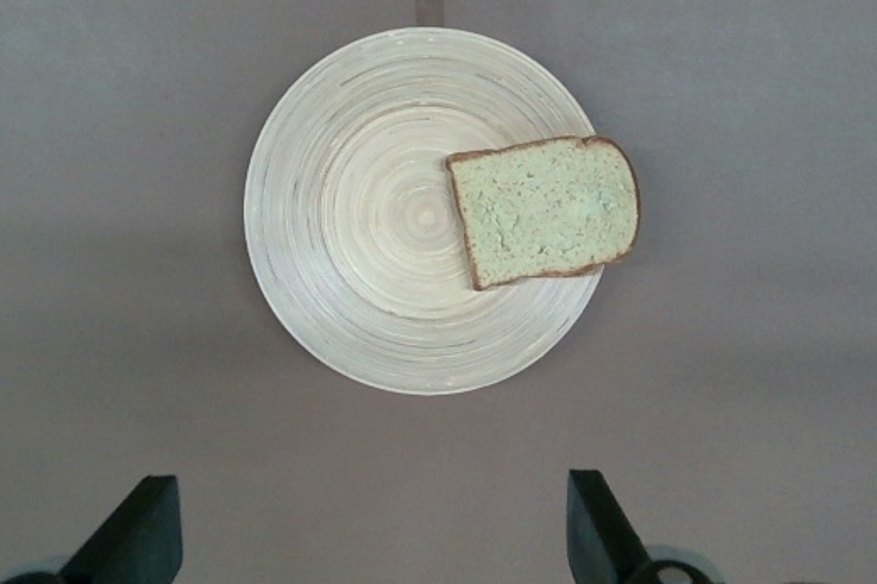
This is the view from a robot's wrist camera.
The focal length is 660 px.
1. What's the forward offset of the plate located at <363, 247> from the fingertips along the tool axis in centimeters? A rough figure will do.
41
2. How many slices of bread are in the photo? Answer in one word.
One
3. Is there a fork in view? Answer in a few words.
No, there isn't
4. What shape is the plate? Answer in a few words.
Round, like a circle
